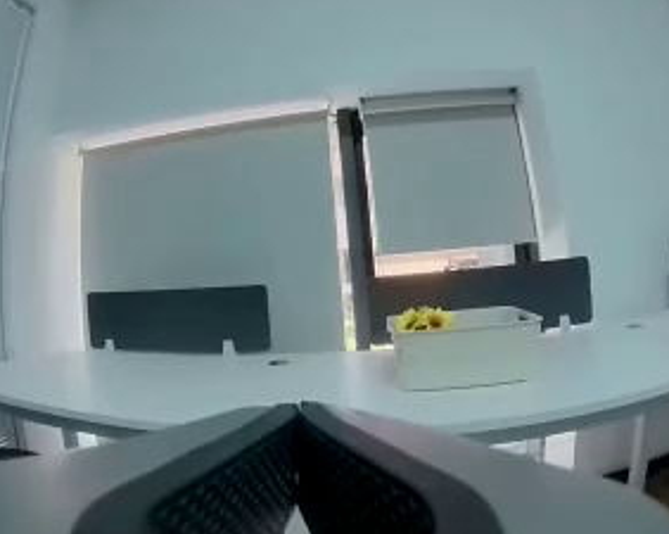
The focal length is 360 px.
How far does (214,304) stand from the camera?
1.245m

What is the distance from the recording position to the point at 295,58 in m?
1.283

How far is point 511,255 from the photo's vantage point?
1.504 m

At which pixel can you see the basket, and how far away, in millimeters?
(466, 345), 767 millimeters

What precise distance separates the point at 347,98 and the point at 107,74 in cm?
113.1

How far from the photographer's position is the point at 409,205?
1.417 m

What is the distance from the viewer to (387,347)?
1201 mm

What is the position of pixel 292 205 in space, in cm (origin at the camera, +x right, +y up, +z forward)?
(-16.6, 24.6, 140.6)

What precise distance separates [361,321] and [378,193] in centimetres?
52.9

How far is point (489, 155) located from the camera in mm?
1398

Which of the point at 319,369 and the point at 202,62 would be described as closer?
the point at 319,369

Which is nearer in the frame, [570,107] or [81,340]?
[570,107]

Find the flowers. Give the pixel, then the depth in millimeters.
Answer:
(425, 321), 871 millimeters

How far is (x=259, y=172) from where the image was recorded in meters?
1.415

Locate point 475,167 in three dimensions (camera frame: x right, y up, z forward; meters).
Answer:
(0.589, 0.404, 1.401)

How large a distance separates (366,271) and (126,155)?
1219 millimetres

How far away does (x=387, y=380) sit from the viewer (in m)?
0.887

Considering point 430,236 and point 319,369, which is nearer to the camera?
point 319,369

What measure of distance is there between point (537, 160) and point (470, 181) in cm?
28.8
